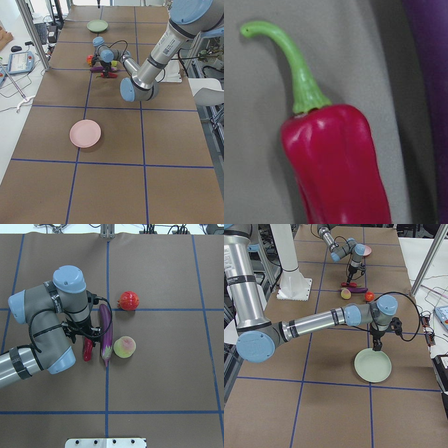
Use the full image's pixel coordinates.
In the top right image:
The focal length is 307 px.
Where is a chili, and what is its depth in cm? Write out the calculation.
Position in the image: (339, 183)
Edges: (283, 147), (366, 120)
Size in the image = √((366 - 283)² + (147 - 120)²) = 87 px
Actual size ≈ 4.0 cm
Depth = focal length · actual size / size in the image = 307 · 4.0 / 87 = 14.1 cm
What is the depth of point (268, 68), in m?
0.152
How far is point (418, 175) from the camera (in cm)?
17.2
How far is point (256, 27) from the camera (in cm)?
14.4
